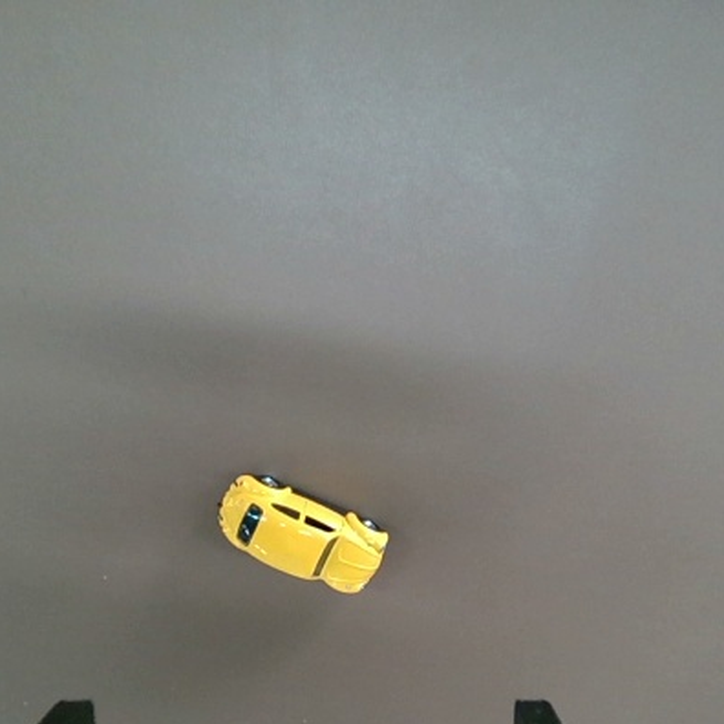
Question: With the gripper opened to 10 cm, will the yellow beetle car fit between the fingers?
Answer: yep

